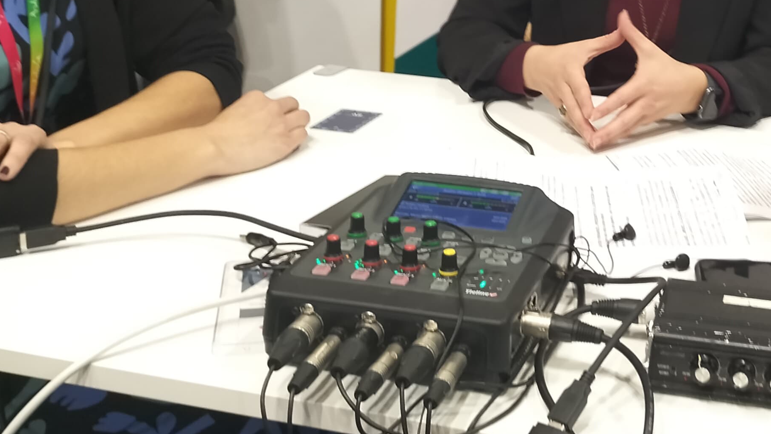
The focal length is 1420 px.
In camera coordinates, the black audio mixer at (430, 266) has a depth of 101.4 cm.
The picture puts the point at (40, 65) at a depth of 140.2 cm.
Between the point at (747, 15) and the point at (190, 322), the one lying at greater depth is the point at (747, 15).
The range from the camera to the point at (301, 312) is 98.0 cm.
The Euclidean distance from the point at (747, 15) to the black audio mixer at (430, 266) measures 84.7 cm.
